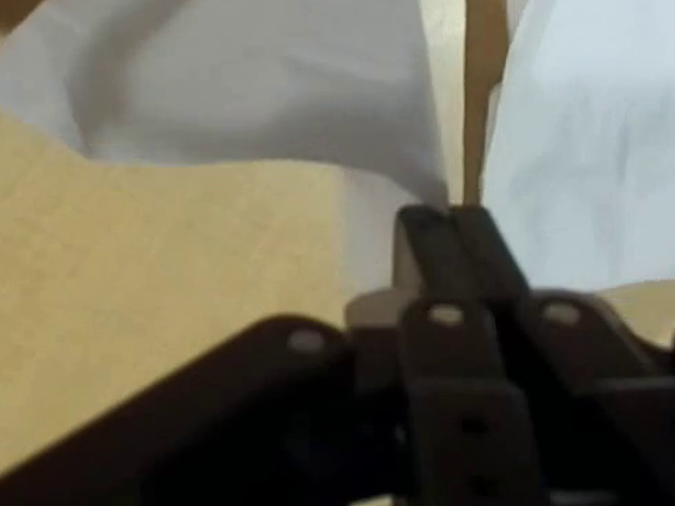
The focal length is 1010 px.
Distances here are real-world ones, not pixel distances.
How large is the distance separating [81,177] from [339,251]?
0.367 ft

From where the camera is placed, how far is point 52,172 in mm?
379

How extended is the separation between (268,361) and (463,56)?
30.1cm

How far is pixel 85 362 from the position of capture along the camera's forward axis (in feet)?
1.39

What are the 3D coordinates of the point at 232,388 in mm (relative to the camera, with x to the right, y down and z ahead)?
(-12, 15, 111)

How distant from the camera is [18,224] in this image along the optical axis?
385 mm

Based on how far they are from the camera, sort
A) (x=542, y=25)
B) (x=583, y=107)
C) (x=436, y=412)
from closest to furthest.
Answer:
(x=436, y=412) < (x=542, y=25) < (x=583, y=107)

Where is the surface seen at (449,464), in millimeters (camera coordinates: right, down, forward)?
(10, 19, 94)

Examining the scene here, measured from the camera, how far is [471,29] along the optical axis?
39.3 centimetres

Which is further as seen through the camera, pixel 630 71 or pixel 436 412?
pixel 630 71

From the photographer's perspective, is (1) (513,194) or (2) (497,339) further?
(1) (513,194)

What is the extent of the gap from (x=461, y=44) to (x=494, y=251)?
0.847ft

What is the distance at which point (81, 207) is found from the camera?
389 mm

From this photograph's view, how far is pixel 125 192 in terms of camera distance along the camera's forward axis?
39.0cm

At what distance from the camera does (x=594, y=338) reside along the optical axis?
126 millimetres

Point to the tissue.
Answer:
(266,0)

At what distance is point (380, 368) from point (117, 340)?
31.1cm

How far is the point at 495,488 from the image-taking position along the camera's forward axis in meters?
0.09
